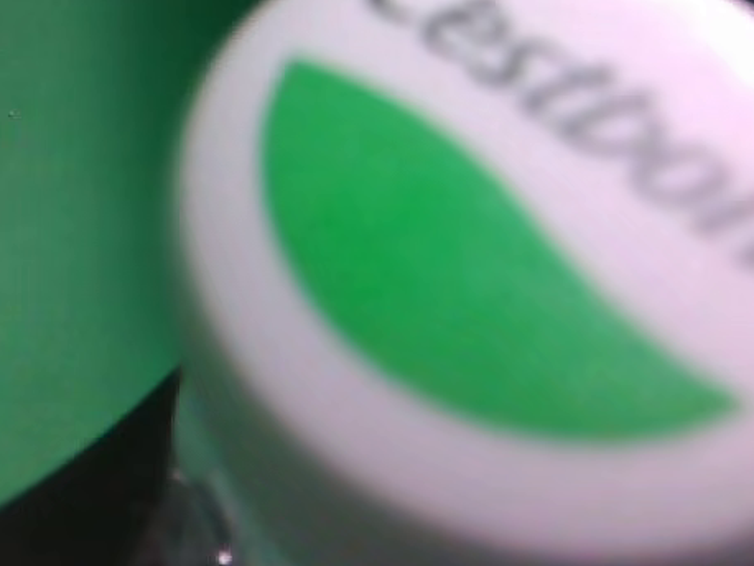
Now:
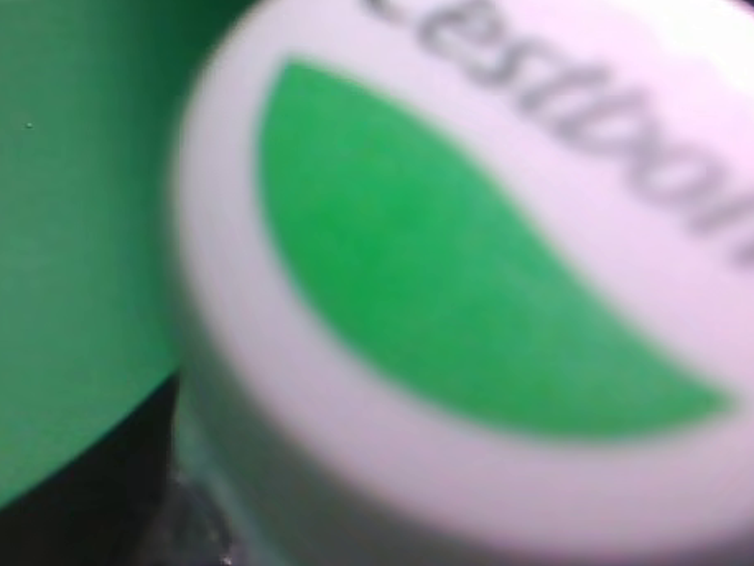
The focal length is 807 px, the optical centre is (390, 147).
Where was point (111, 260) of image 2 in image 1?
[90, 258]
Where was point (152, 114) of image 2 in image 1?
[143, 104]
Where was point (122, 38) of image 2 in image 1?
[116, 22]
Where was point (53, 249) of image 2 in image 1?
[29, 242]
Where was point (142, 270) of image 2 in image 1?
[123, 271]
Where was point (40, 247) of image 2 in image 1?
[15, 240]
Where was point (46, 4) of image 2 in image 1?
out of view
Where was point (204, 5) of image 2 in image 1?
out of view
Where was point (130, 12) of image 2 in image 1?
out of view
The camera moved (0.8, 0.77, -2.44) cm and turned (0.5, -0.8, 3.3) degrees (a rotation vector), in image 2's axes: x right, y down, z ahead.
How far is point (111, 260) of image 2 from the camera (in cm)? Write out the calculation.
Same point in image 1: (90, 258)
Lens distortion: small
Without the rotation = (90, 258) rotated by (-0.5, 0.8, -3.3) degrees = (109, 281)
Shift in y = 281 - 260 = 21 px
Pixels from centre = 281 - 147 = 134 px
Depth = (focal length × move down - pixels from centre × move ahead) / shift = (807 × 0.77 - 134 × (-2.44)) / 21 = (621.39 - (-326.96)) / 21 = 948.35 / 21 = 45.2 cm
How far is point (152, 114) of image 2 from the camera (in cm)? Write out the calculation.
Same point in image 1: (143, 104)
Lens distortion: small
Without the rotation = (143, 104) rotated by (-0.5, 0.8, -3.3) degrees = (153, 125)
Shift in y = 125 - 114 = 11 px
Pixels from centre = 125 - 147 = -22 px
Depth = (focal length × move down - pixels from centre × move ahead) / shift = (807 × 0.77 - (-22) × (-2.44)) / 11 = (621.39 - 53.68) / 11 = 567.71 / 11 = 51.6 cm
